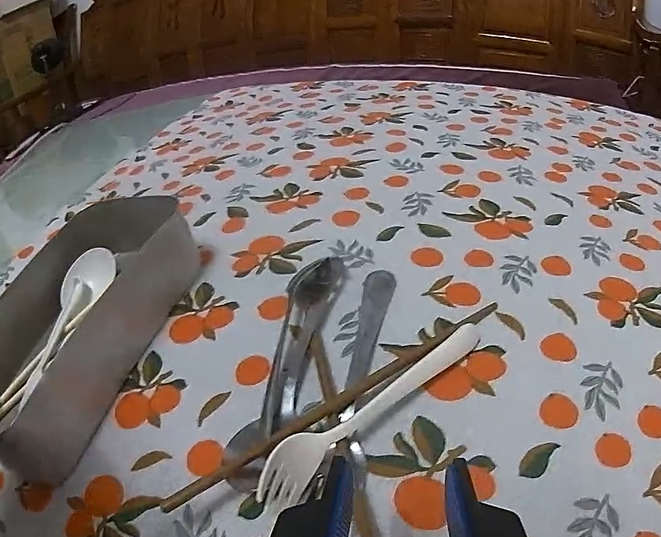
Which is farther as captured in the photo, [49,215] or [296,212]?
[49,215]

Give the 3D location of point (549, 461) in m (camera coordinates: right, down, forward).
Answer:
(0.099, 0.085, 0.172)

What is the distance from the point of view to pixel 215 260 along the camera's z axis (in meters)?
0.335

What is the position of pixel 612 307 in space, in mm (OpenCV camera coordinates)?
(174, 18, 239)

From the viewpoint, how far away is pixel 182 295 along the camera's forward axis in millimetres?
307

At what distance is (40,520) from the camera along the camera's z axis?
7.31 inches

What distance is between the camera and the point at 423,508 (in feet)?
0.548

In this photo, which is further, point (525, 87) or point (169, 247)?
point (525, 87)

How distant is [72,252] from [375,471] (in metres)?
0.303

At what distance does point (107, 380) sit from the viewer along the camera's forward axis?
239mm

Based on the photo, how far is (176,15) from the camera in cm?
144.0

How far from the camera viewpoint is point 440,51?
1.153 m

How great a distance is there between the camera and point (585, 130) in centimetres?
46.0

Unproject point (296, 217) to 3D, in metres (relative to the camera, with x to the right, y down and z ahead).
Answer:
(-0.027, -0.041, 0.360)

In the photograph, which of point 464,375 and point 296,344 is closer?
point 464,375

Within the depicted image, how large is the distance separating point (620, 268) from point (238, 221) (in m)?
0.298

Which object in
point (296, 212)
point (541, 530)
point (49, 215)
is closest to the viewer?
point (541, 530)

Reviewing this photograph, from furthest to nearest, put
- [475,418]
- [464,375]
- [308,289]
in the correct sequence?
[308,289], [464,375], [475,418]

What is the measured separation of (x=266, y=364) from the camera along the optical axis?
24.7 centimetres

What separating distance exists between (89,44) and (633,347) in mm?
2215

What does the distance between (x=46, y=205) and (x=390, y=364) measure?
57.0 centimetres

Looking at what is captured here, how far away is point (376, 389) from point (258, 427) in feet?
0.208

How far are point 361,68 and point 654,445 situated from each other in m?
1.201
